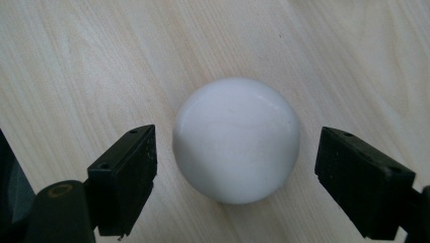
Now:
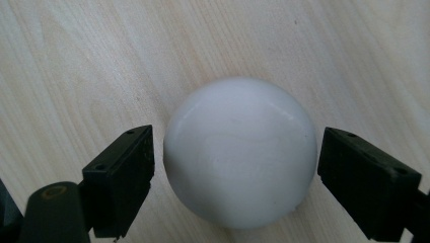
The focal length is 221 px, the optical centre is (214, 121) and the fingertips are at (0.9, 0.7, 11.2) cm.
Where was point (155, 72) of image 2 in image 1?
[163, 77]
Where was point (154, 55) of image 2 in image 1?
[163, 63]
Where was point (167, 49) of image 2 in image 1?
[174, 58]
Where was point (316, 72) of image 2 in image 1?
[299, 76]
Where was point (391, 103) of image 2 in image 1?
[363, 101]
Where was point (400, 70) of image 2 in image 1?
[368, 74]
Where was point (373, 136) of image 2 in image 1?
[351, 129]
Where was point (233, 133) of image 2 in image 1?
[230, 121]
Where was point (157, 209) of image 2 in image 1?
[164, 197]
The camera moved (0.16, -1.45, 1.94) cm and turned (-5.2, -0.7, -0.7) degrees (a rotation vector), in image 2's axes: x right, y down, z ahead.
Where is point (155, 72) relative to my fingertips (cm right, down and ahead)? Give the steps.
In image 1: (163, 77)
Lens distortion: small
Without the rotation = (163, 77) rotated by (5.2, 0.7, 0.7) degrees = (165, 55)
Disparity in y = 55 - 72 = -17 px
Pixels from centre = 55 - 121 = -66 px
Depth = (focal length × move down - pixels from centre × move ahead) / disparity = (221 × (-1.45) - (-66) × 1.94) / (-17) = (-320.45 - (-128.04)) / (-17) = -192.41 / (-17) = 11.3 cm
Right of the camera = (x - centre x) × depth / focal length = (155 - 214) × 11.3 / 221 = -3.0 cm
Down from the camera = (y - centre y) × depth / focal length = (72 - 121) × 11.3 / 221 = -2.5 cm
From the fingertips = (right, down, depth) - fingertips = (-3.0, -2.5, 11.3) - (0.9, 0.7, 11.2) = (-3.9, -3.2, 0.1) cm
Would the fingertips close on that exact spot? no
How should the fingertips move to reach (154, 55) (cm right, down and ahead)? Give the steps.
In image 1: (163, 63)
Lens distortion: small
Without the rotation = (163, 63) rotated by (5.2, 0.7, 0.7) degrees = (165, 41)
Disparity in y = 41 - 55 = -14 px
Pixels from centre = 41 - 121 = -80 px
Depth = (focal length × move down - pixels from centre × move ahead) / disparity = (221 × (-1.45) - (-80) × 1.94) / (-14) = (-320.45 - (-155.2)) / (-14) = -165.25 / (-14) = 11.8 cm
Right of the camera = (x - centre x) × depth / focal length = (154 - 214) × 11.8 / 221 = -3.2 cm
Down from the camera = (y - centre y) × depth / focal length = (55 - 121) × 11.8 / 221 = -3.5 cm
From the fingertips = (right, down, depth) - fingertips = (-3.2, -3.5, 11.8) - (0.9, 0.7, 11.2) = (-4.1, -4.2, 0.6) cm
Would the fingertips close on that exact spot? no
